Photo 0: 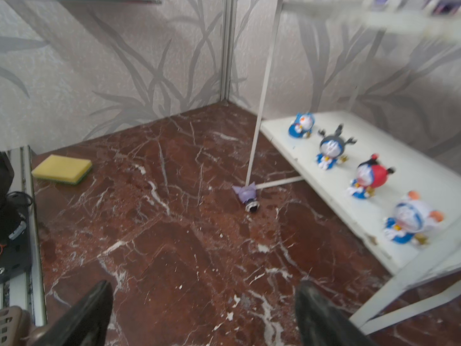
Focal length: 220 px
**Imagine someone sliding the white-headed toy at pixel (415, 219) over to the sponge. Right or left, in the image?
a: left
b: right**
a

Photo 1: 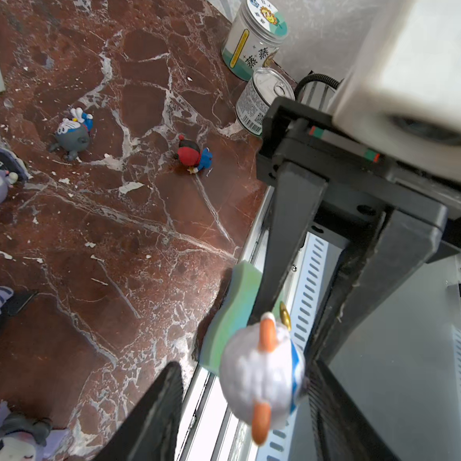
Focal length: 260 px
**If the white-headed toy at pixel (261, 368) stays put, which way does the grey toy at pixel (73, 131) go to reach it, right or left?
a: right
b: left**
a

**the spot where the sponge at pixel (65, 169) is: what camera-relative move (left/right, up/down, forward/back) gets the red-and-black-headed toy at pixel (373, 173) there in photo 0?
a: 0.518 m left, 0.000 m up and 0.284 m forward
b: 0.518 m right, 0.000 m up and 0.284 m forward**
a

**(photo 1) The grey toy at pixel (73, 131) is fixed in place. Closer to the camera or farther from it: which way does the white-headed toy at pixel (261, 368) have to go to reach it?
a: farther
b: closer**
a

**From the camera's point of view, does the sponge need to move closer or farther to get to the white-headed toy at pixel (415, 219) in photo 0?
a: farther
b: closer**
b

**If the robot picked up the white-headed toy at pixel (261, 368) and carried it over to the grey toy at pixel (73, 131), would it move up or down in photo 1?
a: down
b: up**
b

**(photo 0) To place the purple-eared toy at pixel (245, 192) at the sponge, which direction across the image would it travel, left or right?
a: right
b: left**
b

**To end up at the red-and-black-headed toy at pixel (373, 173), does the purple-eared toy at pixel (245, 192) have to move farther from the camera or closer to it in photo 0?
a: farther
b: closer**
b

